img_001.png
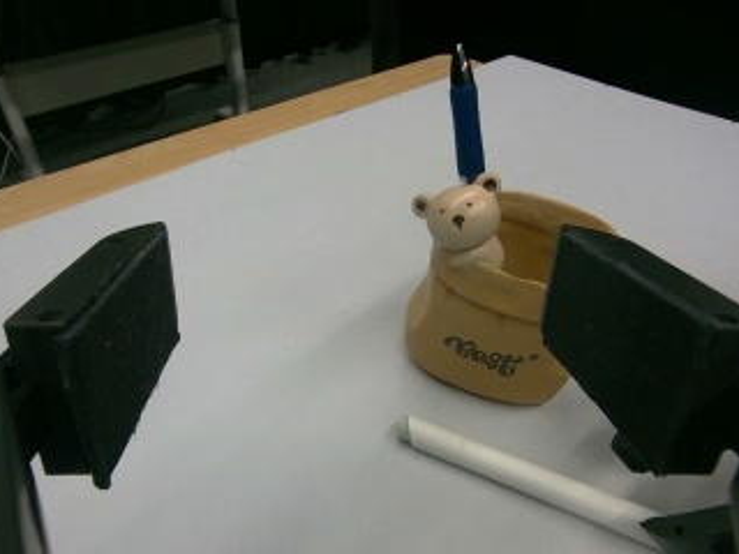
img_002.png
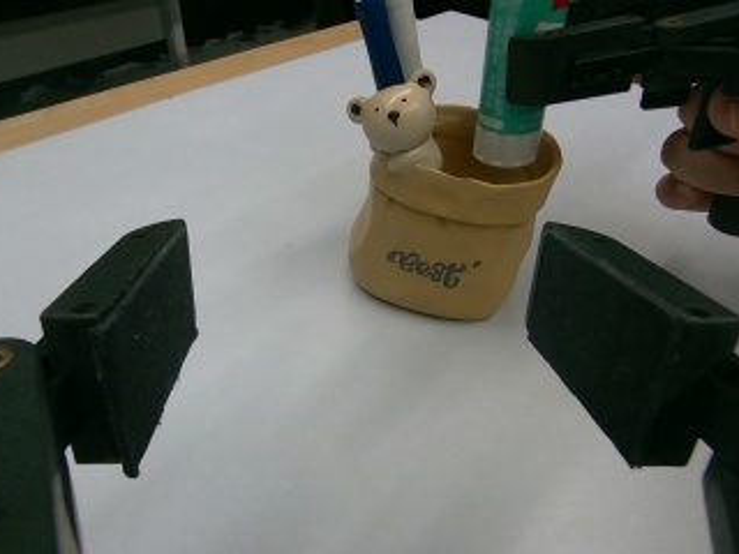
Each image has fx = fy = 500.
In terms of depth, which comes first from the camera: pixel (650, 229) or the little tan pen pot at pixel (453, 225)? the little tan pen pot at pixel (453, 225)
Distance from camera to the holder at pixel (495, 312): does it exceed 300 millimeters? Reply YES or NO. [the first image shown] NO
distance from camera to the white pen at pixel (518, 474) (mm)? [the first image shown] 214 millimeters
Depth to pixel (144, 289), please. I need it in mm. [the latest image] 80 millimeters
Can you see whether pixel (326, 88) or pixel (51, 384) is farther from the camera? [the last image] pixel (326, 88)
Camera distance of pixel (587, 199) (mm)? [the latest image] 333 millimeters
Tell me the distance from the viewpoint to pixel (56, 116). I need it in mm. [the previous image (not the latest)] 1764 millimeters
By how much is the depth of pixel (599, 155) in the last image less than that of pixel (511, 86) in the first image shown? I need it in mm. 183 millimeters
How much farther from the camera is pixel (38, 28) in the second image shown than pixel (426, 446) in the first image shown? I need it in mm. 1152 millimeters
